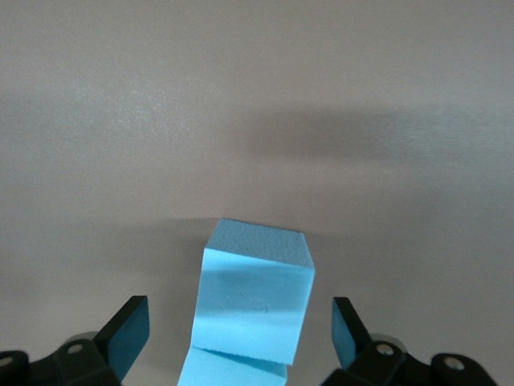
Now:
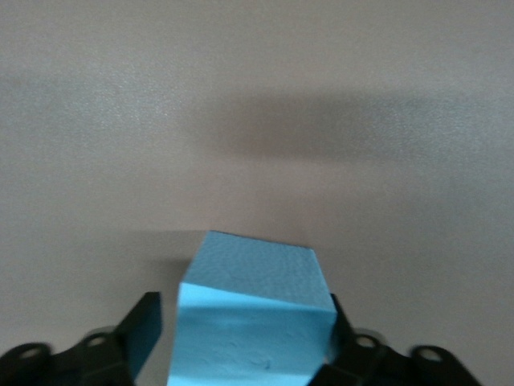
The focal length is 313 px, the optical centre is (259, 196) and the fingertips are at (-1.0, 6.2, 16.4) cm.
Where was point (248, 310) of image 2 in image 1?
[251, 268]
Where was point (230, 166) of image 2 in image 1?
[237, 167]
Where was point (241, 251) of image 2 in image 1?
[246, 232]
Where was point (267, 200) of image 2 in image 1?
[266, 194]
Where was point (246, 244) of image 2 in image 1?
[250, 227]
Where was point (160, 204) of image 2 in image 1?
[182, 198]
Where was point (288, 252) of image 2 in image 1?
[283, 233]
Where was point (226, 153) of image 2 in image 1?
[235, 157]
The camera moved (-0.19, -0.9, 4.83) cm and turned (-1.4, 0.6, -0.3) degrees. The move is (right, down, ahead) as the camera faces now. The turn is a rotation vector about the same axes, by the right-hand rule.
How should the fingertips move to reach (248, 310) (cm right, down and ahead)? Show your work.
Same point in image 1: (251, 268)
Lens distortion: small
Without the rotation = (251, 268) rotated by (1.4, -0.6, 0.3) degrees = (247, 260)
Shift in y = 260 - 310 = -50 px
Pixels from centre = 260 - 196 = 64 px
Depth = (focal length · move down - pixels from centre · move ahead) / shift = (313 · (-0.9) - 64 · 4.83) / (-50) = (-281.7 - 309.12) / (-50) = -590.82 / (-50) = 11.8 cm
Right of the camera = (x - centre x) · depth / focal length = (248 - 259) · 11.8 / 313 = -0.4 cm
Down from the camera = (y - centre y) · depth / focal length = (310 - 196) · 11.8 / 313 = 4.3 cm
From the fingertips = (right, down, depth) - fingertips = (-0.4, 4.3, 11.8) - (-1.0, 6.2, 16.4) = (0.6, -1.9, -4.6) cm
If I closed now, would that point be between the fingertips? no
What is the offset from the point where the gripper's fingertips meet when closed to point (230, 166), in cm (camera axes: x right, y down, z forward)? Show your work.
Same point in image 1: (237, 167)
Lens distortion: small
Without the rotation = (237, 167) rotated by (1.4, -0.6, 0.3) degrees = (234, 159)
Shift in y = 159 - 166 = -7 px, too small to triangulate
Depth by eye ≈ 16.3 cm
Right of the camera = (x - centre x) · depth / focal length = (230 - 259) · 16.3 / 313 = -1.5 cm
Down from the camera = (y - centre y) · depth / focal length = (166 - 196) · 16.3 / 313 = -1.6 cm
From the fingertips = (right, down, depth) - fingertips = (-1.5, -1.6, 16.3) - (-1.0, 6.2, 16.4) = (-0.5, -7.8, -0.1) cm
If I closed now, would that point be between the fingertips? no
